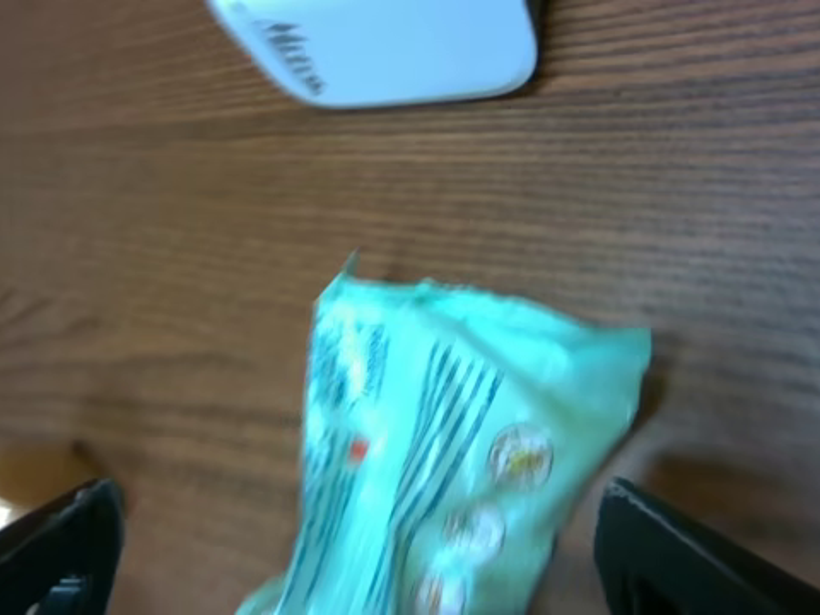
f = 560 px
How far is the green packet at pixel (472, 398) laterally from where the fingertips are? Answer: Something like 2.5 cm right.
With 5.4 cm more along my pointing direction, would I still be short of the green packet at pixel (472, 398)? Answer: No.
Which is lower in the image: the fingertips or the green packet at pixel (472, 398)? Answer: The fingertips are lower in the image.
